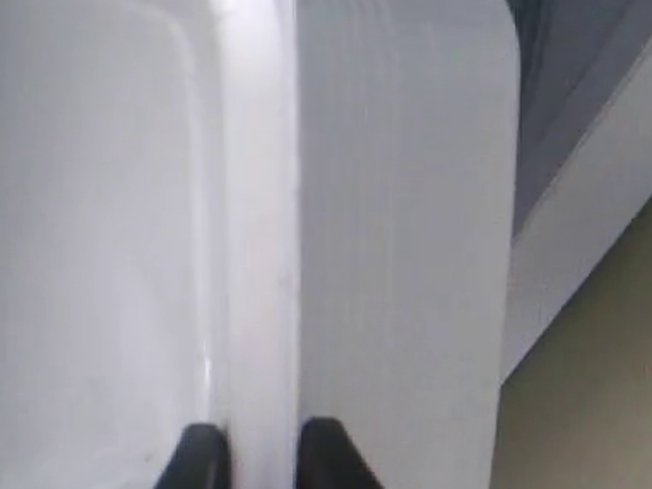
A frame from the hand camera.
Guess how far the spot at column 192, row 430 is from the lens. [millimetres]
In camera coordinates, the spot at column 192, row 430 has a depth of 110 millimetres.

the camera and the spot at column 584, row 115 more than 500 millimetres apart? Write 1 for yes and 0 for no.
0

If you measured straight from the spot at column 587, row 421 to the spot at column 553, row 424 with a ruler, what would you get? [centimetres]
The estimated distance from the spot at column 553, row 424 to the spot at column 587, row 421 is 1.5 centimetres.

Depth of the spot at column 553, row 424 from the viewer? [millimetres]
The spot at column 553, row 424 lies at roughly 284 millimetres from the camera.

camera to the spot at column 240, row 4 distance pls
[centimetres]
The distance between the lens and the spot at column 240, row 4 is 10.3 centimetres.

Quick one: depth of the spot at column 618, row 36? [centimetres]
The camera sees the spot at column 618, row 36 at a depth of 22.1 centimetres.

